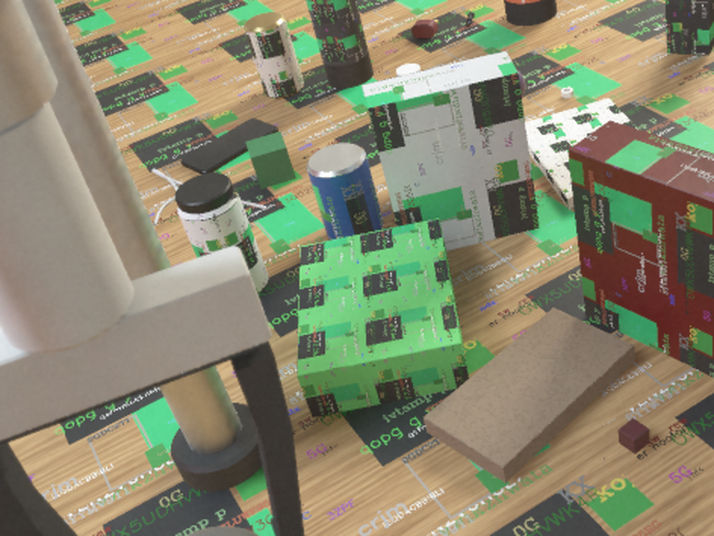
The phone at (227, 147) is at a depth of 149.2 cm.
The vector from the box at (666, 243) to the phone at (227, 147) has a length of 80.5 cm.
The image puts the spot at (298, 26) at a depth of 183.1 cm.
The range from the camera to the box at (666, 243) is 86.0 cm.
